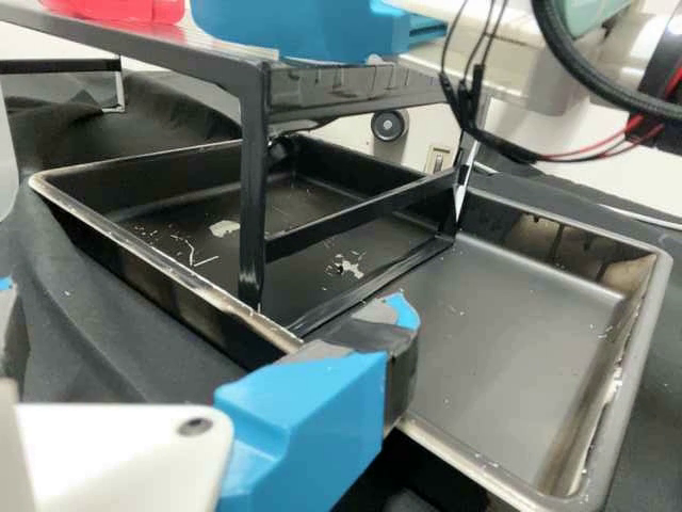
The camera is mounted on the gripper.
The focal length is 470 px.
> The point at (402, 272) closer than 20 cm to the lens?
no
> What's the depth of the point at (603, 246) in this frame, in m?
roughly 0.362 m
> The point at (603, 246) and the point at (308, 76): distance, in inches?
roughly 10.9 in
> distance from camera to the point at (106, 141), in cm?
roughly 55.0 cm
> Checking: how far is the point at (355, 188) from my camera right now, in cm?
roughly 48.1 cm
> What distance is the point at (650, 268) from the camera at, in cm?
roughly 33.5 cm
